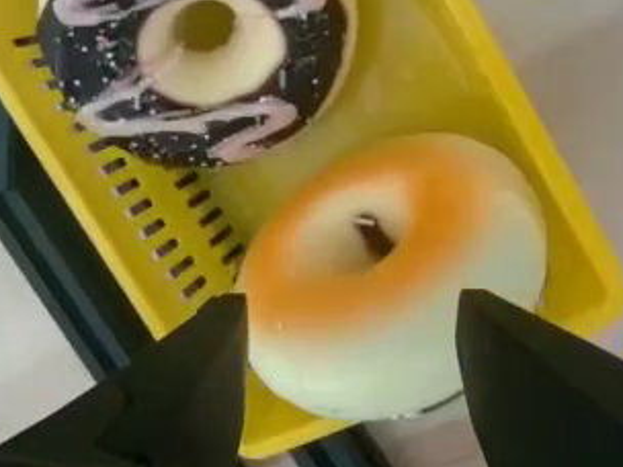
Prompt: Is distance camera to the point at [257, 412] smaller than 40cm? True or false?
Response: true

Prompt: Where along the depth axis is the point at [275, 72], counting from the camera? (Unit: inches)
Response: About 6.7in from the camera.

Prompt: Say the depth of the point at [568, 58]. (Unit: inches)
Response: 7.2in or so.

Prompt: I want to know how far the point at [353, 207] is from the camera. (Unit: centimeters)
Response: Somewhere near 16.6cm.

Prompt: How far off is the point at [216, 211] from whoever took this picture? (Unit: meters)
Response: Maybe 0.219m.

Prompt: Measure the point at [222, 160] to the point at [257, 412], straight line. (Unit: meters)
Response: They're about 0.072m apart.

